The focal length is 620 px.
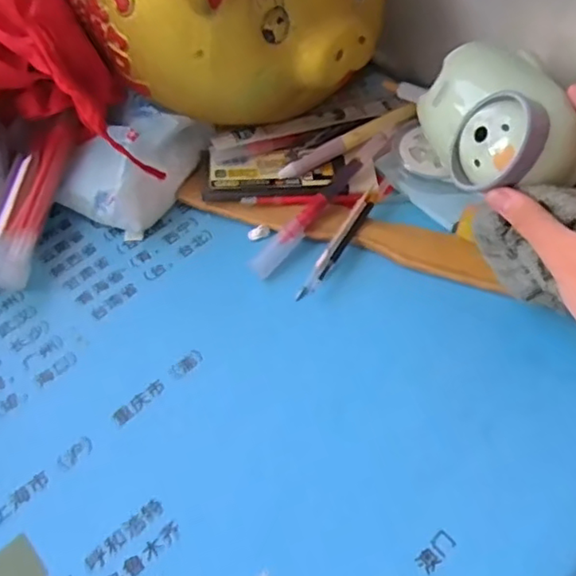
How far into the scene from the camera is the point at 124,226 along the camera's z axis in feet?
1.37

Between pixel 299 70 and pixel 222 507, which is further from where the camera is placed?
pixel 299 70

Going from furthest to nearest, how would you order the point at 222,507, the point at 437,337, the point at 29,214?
the point at 29,214, the point at 437,337, the point at 222,507

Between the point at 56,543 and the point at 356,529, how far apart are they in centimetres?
15.0

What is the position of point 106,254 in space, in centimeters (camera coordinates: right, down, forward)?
(-12.0, -2.2, 40.9)

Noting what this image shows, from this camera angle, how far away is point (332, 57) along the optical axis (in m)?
0.37

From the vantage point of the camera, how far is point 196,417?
0.34m

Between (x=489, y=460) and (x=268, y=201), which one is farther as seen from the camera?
(x=268, y=201)

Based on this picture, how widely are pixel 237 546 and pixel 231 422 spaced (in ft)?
0.22

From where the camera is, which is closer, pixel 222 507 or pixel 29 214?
pixel 222 507

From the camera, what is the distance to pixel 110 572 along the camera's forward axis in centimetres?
29.8

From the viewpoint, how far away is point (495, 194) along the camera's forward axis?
334 millimetres

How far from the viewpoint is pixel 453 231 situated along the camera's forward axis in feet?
1.31

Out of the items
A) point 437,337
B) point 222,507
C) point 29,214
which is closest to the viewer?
point 222,507

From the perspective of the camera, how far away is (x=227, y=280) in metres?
0.39

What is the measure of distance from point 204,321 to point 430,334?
0.446ft

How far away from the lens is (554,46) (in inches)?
15.29

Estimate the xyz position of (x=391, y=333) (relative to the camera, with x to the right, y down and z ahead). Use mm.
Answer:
(61, 27, 360)

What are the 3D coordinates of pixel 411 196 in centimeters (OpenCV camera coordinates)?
(8.4, -6.2, 42.1)

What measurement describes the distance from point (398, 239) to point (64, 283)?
0.22 meters

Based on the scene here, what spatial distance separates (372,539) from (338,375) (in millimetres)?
90

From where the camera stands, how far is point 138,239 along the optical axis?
41.6cm

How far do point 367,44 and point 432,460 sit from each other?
246mm
